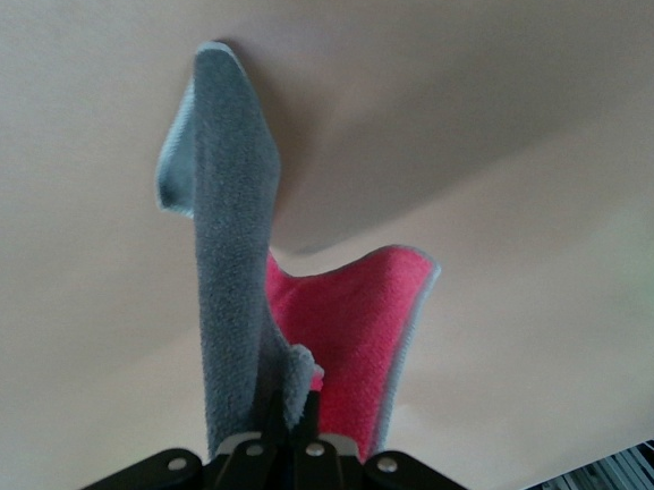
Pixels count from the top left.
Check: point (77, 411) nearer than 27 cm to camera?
No.
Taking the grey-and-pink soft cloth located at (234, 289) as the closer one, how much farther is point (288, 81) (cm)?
~8.8 cm.
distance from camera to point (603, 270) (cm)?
~39.1 cm.
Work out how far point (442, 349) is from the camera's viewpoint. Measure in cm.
~41.7 cm.
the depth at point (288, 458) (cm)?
~12.5 cm.
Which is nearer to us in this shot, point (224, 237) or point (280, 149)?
Point (224, 237).
